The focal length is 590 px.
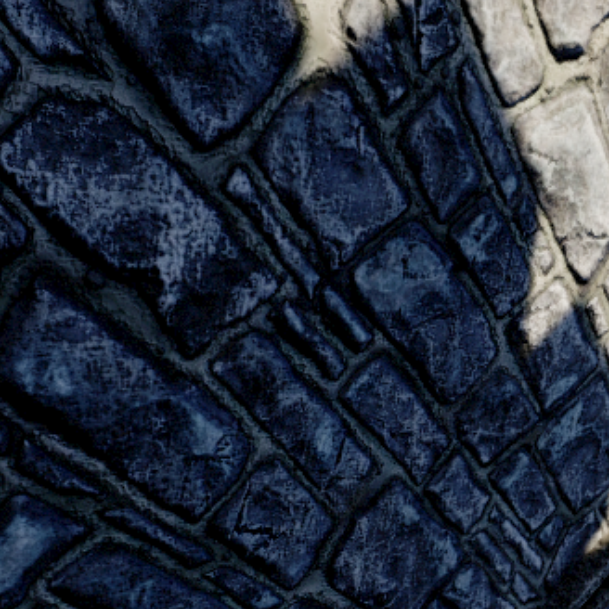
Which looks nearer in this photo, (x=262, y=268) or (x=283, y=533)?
(x=262, y=268)

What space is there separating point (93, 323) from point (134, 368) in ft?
0.88

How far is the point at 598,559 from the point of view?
193 inches

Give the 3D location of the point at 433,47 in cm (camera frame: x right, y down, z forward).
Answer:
(63, -120, 302)

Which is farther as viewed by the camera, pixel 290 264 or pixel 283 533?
pixel 283 533

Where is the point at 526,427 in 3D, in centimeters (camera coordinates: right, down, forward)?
(159, 89, 408)

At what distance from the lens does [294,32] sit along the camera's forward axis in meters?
2.71

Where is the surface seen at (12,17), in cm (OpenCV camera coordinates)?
(-99, -95, 226)

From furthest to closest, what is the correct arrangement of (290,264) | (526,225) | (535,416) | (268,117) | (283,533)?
(535,416)
(526,225)
(283,533)
(290,264)
(268,117)

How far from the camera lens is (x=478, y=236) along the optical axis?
3.44m

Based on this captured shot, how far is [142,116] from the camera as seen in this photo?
2506mm

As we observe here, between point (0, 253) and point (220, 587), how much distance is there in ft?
6.82

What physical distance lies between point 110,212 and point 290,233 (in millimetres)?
810

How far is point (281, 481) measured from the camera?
322 cm

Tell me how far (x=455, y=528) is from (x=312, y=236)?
2416 millimetres

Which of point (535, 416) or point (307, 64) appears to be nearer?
point (307, 64)

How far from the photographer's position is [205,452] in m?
2.96

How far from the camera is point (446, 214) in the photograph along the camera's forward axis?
10.8 feet

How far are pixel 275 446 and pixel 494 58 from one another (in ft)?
7.54

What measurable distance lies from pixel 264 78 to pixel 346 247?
2.77 feet

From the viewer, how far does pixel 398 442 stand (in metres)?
3.55

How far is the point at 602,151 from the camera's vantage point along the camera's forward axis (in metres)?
3.72

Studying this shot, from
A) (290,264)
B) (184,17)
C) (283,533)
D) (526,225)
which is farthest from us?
(526,225)
